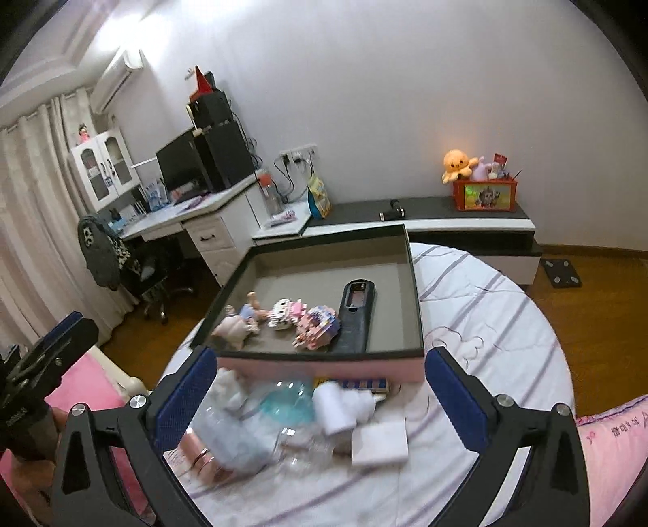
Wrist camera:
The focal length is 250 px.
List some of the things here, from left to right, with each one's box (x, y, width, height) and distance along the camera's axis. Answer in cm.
- black computer monitor: [156, 129, 57, 73]; 142.8 cm
- black speaker: [190, 90, 43, 39]; 105.6 cm
- black speaker: [205, 121, 50, 67]; 124.5 cm
- pink toy figurine: [212, 315, 48, 36]; 31.9 cm
- pink toy figurine: [293, 306, 47, 45]; 28.5 cm
- black handheld device: [330, 279, 46, 75]; 30.8 cm
- white square box: [352, 419, 57, 48]; 17.7 cm
- orange octopus plush: [442, 150, 37, 34]; 95.4 cm
- red box: [453, 179, 64, 32]; 92.2 cm
- pink toy figurine: [470, 156, 22, 25]; 91.9 cm

